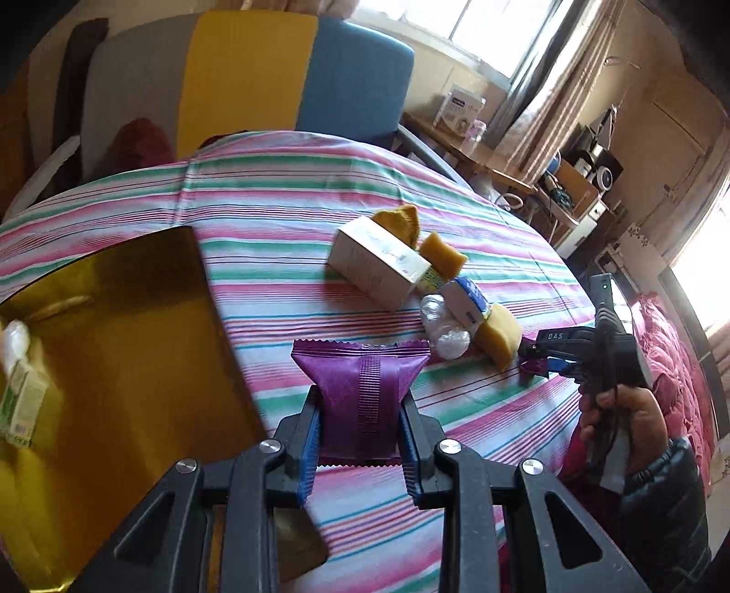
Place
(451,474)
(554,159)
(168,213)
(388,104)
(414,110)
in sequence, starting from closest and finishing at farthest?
(451,474)
(168,213)
(388,104)
(414,110)
(554,159)

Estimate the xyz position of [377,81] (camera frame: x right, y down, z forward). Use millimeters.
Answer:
(61, -790, 683)

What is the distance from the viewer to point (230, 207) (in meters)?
0.316

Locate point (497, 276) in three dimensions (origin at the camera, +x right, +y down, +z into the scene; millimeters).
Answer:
(237, -73, 434)

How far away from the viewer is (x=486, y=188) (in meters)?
0.989

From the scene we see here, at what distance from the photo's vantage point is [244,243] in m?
0.290

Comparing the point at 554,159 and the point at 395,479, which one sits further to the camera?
the point at 554,159

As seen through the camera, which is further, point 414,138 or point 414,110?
point 414,110

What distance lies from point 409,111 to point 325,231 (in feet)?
3.815

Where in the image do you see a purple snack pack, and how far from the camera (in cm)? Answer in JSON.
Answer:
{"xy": [361, 397], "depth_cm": 10.2}

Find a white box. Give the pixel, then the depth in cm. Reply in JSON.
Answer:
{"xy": [379, 259], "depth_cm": 27.4}

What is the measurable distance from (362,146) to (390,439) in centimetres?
47.7

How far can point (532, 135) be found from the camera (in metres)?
1.105

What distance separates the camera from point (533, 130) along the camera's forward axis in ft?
3.520

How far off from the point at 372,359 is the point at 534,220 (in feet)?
7.000

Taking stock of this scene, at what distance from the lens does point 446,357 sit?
0.867 feet

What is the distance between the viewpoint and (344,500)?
174 millimetres

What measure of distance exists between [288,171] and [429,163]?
555 millimetres

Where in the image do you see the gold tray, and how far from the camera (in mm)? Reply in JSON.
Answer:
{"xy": [137, 328], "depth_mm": 194}

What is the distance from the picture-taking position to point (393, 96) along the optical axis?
0.739 meters
